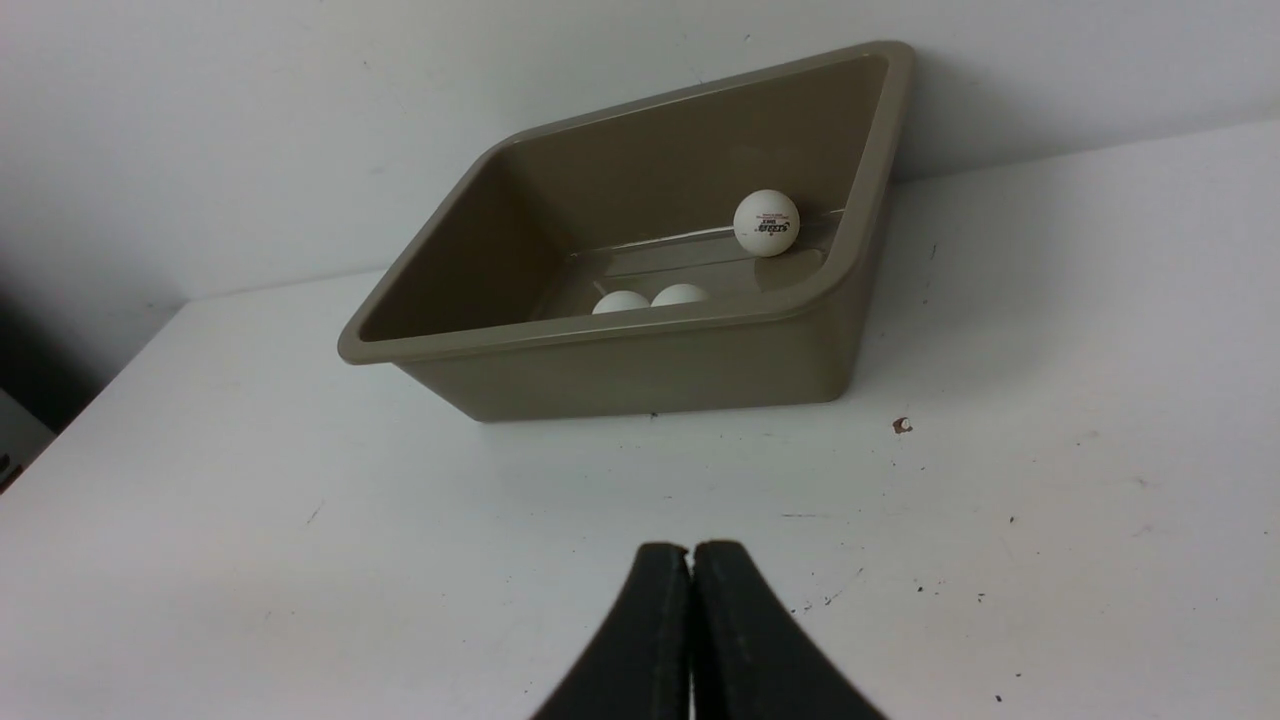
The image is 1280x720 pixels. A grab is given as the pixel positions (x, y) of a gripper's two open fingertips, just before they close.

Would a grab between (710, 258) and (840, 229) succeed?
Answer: Yes

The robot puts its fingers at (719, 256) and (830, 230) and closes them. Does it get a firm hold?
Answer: Yes

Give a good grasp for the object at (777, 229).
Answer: [[734, 246], [815, 237]]

